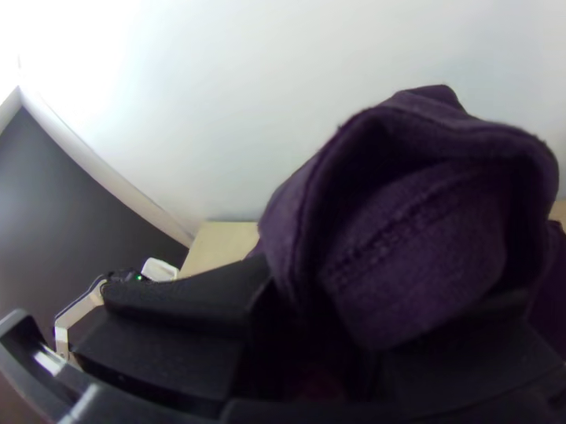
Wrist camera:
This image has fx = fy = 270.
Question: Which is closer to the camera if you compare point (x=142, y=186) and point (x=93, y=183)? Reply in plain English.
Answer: I'd say point (x=142, y=186).

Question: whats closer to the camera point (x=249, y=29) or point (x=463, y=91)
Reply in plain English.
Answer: Pretty sure it's point (x=463, y=91).

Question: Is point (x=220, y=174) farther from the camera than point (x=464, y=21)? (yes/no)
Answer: Yes

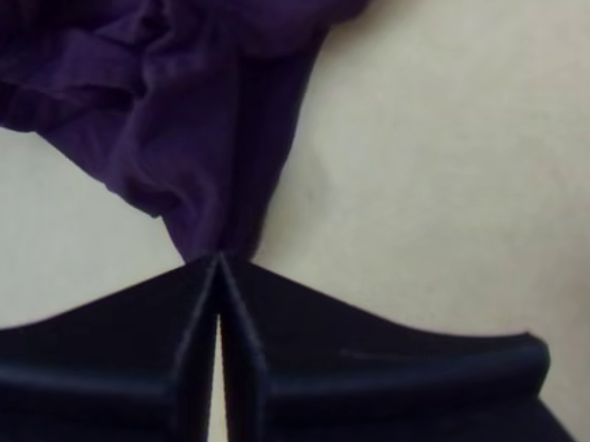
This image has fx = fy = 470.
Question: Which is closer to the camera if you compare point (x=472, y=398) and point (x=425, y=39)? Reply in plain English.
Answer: I'd say point (x=472, y=398).

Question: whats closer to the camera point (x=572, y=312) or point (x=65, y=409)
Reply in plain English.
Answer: Pretty sure it's point (x=65, y=409).

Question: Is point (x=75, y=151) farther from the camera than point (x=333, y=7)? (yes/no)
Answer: Yes

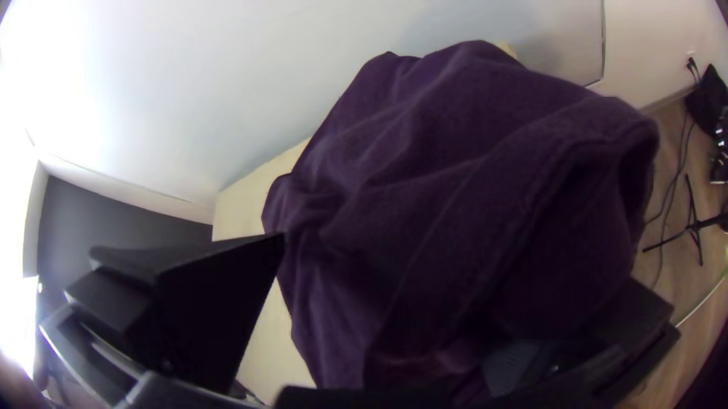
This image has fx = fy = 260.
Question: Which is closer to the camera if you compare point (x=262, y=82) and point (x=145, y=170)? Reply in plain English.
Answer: I'd say point (x=262, y=82).

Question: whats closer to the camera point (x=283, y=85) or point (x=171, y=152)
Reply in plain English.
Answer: Pretty sure it's point (x=283, y=85).

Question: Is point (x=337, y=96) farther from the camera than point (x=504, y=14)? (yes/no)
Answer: Yes

